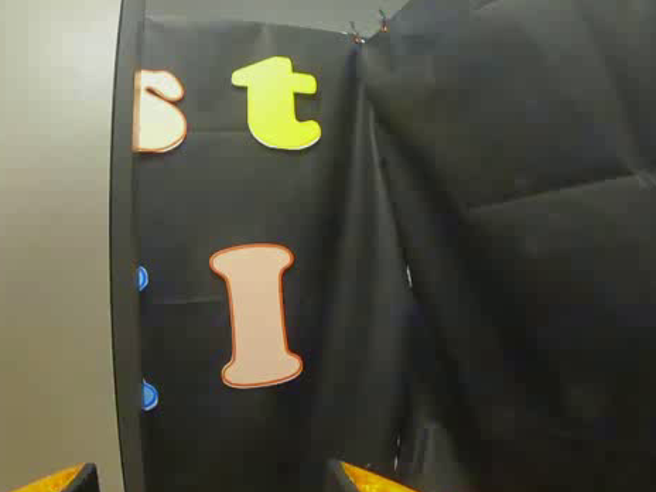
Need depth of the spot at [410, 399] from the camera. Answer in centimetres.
Approximately 91.8 centimeters.
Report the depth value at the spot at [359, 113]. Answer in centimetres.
It's about 103.1 centimeters away.
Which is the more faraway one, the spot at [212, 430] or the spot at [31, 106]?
The spot at [212, 430] is the farther one.
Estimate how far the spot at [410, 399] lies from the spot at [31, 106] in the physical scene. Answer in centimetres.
Just about 90.1 centimeters.
